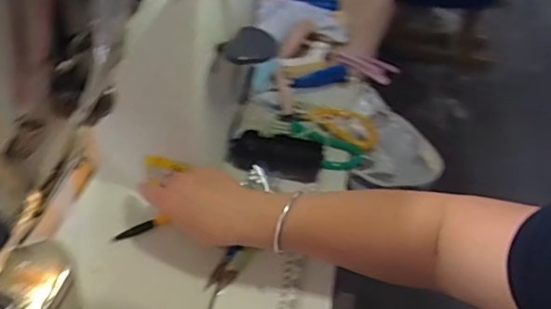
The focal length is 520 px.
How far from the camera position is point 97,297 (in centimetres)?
48.8

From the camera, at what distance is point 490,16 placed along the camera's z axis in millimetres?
2106

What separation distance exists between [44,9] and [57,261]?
7.55 inches

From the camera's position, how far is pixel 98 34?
208mm

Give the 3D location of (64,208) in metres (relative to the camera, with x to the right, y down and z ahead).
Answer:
(-0.220, 0.057, 0.548)

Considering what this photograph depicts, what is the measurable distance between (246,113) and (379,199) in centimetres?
28.7

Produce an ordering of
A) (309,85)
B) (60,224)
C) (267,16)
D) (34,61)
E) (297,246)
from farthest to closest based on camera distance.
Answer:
1. (267,16)
2. (309,85)
3. (60,224)
4. (297,246)
5. (34,61)

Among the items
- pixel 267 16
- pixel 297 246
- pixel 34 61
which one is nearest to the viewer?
pixel 34 61

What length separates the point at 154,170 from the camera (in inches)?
22.53

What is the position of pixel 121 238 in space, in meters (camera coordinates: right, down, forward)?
(-0.160, 0.087, 0.543)

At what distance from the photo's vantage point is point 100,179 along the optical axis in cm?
59.3

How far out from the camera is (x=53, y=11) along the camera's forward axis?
192 millimetres

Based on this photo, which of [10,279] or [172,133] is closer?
[10,279]

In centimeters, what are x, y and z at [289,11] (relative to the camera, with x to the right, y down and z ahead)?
(2.4, -24.2, 88.7)

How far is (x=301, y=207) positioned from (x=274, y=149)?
0.179m

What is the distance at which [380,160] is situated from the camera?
66.6 centimetres

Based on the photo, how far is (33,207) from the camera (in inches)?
10.72

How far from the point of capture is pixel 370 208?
1.544ft

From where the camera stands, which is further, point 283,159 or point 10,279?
point 283,159

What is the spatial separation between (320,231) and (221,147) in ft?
0.676

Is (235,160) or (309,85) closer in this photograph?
(235,160)

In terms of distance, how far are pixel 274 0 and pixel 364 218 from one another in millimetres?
485

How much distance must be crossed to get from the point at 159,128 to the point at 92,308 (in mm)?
183
